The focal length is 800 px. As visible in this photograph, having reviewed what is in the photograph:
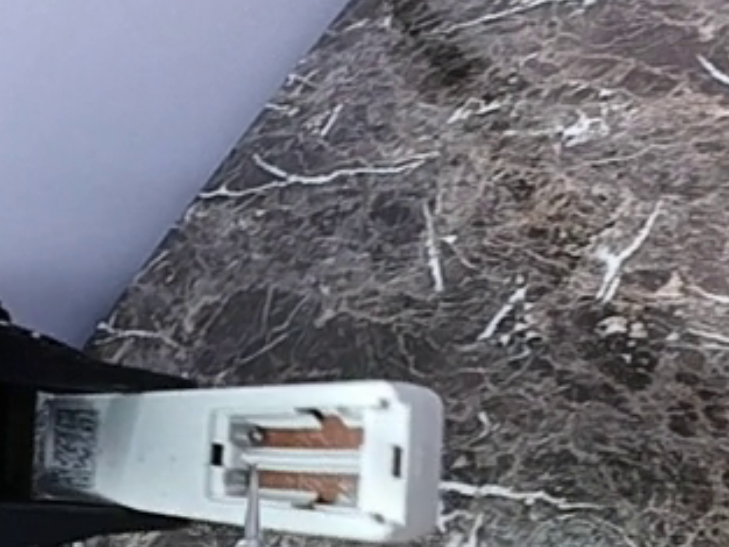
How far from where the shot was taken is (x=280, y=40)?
86.6 centimetres

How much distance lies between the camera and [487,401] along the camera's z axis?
0.41 m

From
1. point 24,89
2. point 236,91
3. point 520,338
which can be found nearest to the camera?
point 520,338

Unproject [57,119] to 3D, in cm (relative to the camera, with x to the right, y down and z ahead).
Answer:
(-28.9, -15.2, 71.7)

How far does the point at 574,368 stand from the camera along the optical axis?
39.6cm

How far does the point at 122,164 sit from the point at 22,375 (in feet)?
1.91

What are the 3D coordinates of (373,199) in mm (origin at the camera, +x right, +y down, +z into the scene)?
(7, -55, 593)

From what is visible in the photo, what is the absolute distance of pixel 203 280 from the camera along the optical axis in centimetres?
66.3

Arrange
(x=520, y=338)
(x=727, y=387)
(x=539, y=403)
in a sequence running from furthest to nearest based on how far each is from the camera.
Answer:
(x=520, y=338)
(x=539, y=403)
(x=727, y=387)

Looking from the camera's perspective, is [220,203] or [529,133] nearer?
[529,133]

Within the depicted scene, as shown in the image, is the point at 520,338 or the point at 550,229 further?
the point at 550,229

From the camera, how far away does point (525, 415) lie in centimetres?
39.6

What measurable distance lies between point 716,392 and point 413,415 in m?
0.23

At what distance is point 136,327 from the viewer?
2.243 feet

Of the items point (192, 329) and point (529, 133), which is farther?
point (192, 329)

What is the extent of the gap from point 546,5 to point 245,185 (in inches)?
12.27

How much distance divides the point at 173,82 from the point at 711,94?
1.753ft

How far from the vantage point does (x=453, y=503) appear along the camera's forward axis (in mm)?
387

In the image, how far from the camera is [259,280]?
0.61 m

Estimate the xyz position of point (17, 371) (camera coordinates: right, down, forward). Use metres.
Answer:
(-0.102, 0.028, 0.219)

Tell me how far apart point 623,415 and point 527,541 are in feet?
0.24

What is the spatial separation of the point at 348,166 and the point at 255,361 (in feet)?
0.60

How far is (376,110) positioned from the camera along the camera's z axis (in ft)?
2.20
